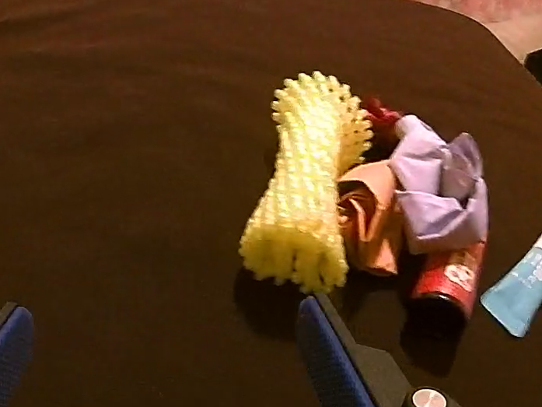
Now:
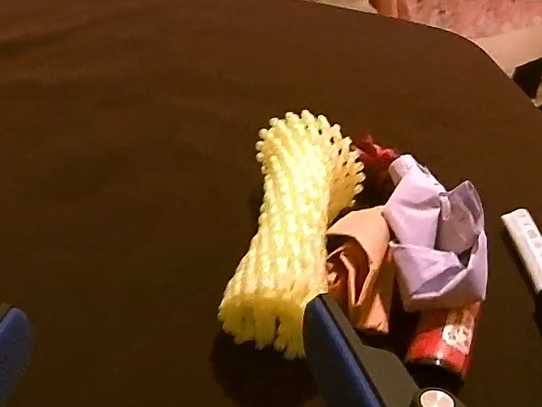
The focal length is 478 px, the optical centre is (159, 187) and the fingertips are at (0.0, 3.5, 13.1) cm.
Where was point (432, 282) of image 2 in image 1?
[436, 224]
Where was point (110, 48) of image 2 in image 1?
[124, 24]
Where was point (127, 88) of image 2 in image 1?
[141, 59]
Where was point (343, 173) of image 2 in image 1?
[352, 129]
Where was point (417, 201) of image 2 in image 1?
[420, 152]
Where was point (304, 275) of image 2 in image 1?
[318, 211]
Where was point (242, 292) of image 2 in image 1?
[262, 225]
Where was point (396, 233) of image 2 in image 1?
[402, 181]
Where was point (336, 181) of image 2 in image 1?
[346, 136]
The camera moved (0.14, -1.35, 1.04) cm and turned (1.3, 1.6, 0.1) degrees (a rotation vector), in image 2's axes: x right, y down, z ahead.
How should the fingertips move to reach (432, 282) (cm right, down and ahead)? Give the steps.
In image 1: (436, 224)
Lens distortion: too large to triangulate
Depth by eye ≈ 13.5 cm
Right of the camera ≈ 8.9 cm
Down from the camera ≈ 3.1 cm
From the fingertips = (right, down, depth) - fingertips = (8.9, 3.1, 13.5) - (0.0, 3.5, 13.1) = (8.9, -0.4, 0.4) cm
Would closing now pinch that exact spot? no
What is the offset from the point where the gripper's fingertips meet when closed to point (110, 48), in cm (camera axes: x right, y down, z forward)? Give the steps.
In image 1: (124, 24)
Lens distortion: too large to triangulate
Depth by eye ≈ 28.6 cm
Right of the camera ≈ -3.0 cm
Down from the camera ≈ -8.6 cm
From the fingertips = (right, down, depth) - fingertips = (-3.0, -8.6, 28.6) - (0.0, 3.5, 13.1) = (-3.0, -12.1, 15.5) cm
Would closing now pinch that exact spot? no
